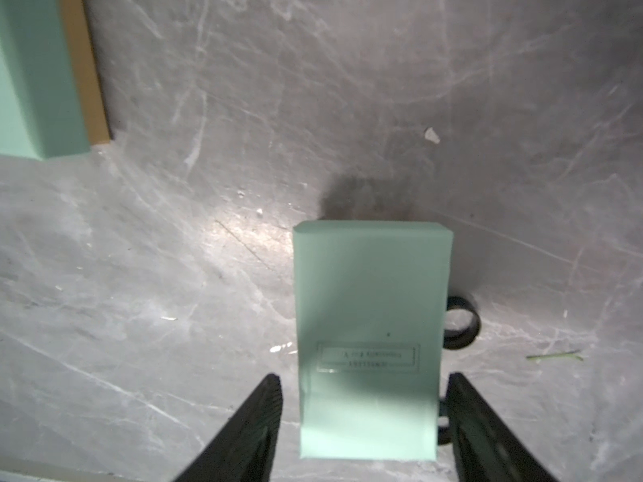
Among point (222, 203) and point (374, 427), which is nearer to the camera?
point (374, 427)

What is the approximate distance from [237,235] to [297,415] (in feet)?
0.332

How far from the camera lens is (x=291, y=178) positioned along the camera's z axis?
0.107 m

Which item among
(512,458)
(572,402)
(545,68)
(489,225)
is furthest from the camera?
(572,402)

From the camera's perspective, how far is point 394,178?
0.331ft

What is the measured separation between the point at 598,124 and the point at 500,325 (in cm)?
8.4

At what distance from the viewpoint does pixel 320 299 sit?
0.290 ft

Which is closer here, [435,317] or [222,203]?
[435,317]

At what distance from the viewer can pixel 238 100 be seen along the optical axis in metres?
0.099

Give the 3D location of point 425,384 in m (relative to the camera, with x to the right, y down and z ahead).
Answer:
(0.036, 0.045, 0.088)

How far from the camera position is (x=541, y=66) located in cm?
8.1

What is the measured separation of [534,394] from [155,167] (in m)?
0.201

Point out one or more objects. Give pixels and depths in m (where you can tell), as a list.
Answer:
- box (370,291): 0.085 m
- ring (459,340)

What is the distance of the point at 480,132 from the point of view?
0.091 m

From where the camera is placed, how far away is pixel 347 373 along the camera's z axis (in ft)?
0.299

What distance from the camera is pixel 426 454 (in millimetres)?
92

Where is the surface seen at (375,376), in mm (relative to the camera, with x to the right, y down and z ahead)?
(19, 42, 90)

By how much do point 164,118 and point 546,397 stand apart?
0.211 meters
